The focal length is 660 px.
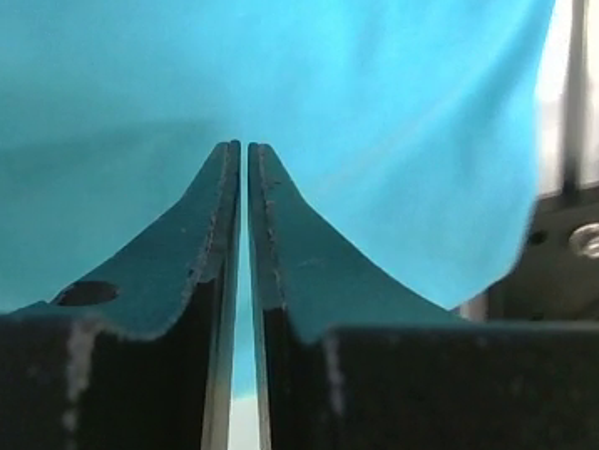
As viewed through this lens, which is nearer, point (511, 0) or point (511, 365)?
point (511, 365)

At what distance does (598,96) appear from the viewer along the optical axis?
0.232 m

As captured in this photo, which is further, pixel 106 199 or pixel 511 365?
pixel 106 199

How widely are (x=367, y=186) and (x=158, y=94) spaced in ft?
0.240

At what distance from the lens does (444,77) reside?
21.4 centimetres

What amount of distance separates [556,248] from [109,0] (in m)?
0.177

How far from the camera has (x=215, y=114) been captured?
0.662 feet

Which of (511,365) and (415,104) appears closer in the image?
(511,365)

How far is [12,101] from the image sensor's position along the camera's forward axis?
191 millimetres

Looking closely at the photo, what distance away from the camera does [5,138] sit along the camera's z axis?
19.5cm

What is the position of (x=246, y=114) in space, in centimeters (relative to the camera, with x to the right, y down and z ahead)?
(-1.7, -3.5, 20.4)

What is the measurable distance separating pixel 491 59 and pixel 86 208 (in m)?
0.138

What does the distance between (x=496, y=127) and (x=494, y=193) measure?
0.023 meters

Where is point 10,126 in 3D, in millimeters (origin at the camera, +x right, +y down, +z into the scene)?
(-89, -30, 194)

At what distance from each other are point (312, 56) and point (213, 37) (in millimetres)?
32

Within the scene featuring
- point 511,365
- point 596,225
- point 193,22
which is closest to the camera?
point 511,365

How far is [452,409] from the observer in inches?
1.46

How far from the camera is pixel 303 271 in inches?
3.26

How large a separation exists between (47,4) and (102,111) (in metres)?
0.035

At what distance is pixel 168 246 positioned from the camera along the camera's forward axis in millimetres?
95

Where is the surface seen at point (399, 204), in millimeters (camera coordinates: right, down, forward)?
(32, -7, 220)

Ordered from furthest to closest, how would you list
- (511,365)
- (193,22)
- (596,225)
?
(596,225)
(193,22)
(511,365)

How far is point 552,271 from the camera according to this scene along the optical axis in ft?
0.819
